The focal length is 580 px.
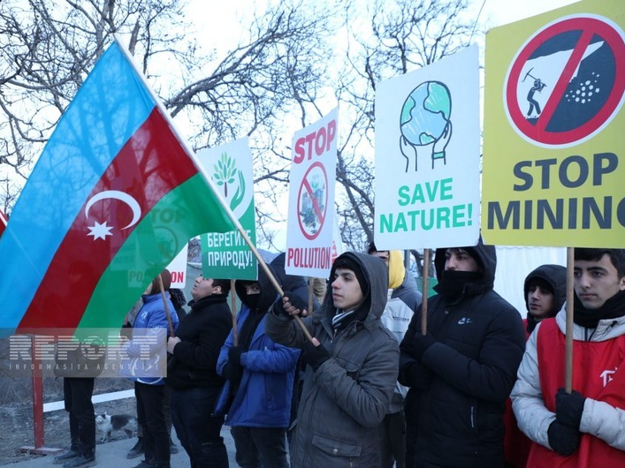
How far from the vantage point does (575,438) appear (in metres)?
2.08

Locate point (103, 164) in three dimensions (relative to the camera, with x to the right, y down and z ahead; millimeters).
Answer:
(-1116, -372, 3142)

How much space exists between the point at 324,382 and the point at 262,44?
11575 millimetres

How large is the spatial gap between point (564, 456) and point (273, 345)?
7.26 ft

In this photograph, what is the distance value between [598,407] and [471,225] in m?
0.97

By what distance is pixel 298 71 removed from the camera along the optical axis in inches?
530

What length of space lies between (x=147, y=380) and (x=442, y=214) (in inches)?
134

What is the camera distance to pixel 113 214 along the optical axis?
3152 mm

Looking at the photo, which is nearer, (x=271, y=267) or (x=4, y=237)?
(x=4, y=237)

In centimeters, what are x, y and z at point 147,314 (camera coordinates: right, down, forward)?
(-152, 74, 538)

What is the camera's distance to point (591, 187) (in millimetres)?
2092

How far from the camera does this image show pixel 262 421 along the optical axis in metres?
3.88

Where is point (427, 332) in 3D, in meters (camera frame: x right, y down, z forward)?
(0.61, 0.52, 3.05)

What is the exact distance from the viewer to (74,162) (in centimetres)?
312

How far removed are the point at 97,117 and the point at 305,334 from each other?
1.61 m

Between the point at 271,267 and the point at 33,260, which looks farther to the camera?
the point at 271,267

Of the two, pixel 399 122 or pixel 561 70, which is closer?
pixel 561 70

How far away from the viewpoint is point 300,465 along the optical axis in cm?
299

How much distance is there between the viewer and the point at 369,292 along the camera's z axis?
3037mm

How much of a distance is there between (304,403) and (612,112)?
2002 mm

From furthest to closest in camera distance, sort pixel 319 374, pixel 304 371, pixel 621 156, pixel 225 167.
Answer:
1. pixel 225 167
2. pixel 304 371
3. pixel 319 374
4. pixel 621 156

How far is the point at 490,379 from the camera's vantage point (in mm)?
2623

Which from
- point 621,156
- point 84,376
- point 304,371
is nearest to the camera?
point 621,156
